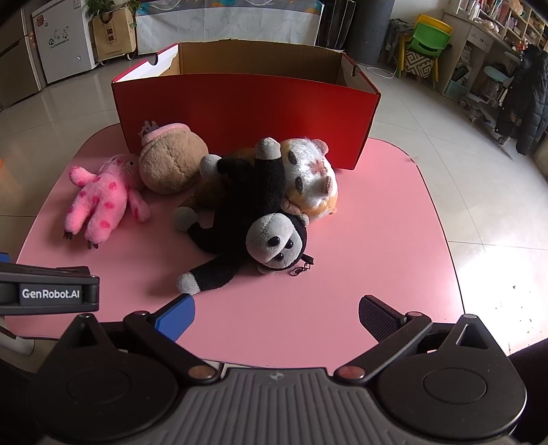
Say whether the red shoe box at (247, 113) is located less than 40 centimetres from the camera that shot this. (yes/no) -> Yes.
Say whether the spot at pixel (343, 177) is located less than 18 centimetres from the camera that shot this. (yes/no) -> No.
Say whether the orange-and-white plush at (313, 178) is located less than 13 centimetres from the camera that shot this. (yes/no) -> No.
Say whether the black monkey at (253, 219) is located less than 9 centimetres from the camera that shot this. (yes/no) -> No.
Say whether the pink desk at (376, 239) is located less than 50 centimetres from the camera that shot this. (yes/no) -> Yes.
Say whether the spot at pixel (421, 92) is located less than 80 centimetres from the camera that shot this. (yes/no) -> No.
